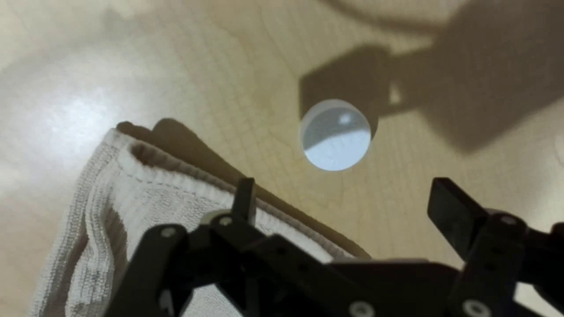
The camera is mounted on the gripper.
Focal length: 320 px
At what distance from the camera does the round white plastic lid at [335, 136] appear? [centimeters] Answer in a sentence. Measured from the camera, the round white plastic lid at [335, 136] is 20.1cm away.
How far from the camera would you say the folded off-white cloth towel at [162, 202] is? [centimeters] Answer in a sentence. In this image, the depth of the folded off-white cloth towel at [162, 202] is roughly 20.3cm.
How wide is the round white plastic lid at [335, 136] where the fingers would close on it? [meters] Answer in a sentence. The physical width of the round white plastic lid at [335, 136] comes out to 0.043m.
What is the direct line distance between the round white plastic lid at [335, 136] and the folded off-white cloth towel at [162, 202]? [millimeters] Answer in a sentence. A string stretched from the round white plastic lid at [335, 136] to the folded off-white cloth towel at [162, 202] would measure 116mm.
